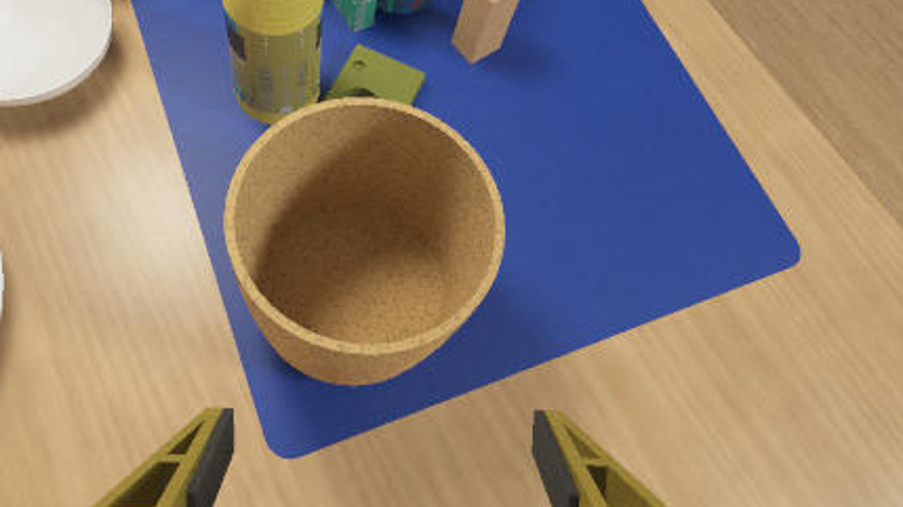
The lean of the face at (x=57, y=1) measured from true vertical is 61°.
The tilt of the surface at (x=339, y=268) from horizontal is 0°.
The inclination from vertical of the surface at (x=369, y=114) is 3°.
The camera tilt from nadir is 24°.
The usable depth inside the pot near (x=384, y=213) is 11.0 centimeters.
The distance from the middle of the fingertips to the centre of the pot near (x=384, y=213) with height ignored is 12.9 centimeters.
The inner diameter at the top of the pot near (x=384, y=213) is 13.3 centimeters.
